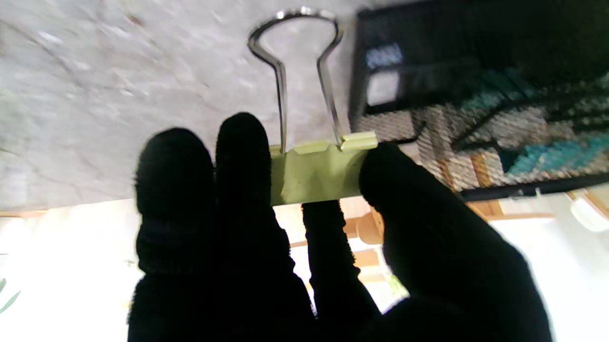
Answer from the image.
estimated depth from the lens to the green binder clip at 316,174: 11.8 cm
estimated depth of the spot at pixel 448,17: 14.3 cm
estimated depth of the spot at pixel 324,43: 15.5 cm
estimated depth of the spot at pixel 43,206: 44.1 cm
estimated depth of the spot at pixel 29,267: 40.9 cm
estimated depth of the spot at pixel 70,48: 13.9 cm
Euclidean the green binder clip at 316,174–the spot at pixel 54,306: 49.8 cm
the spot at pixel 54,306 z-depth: 38.1 cm
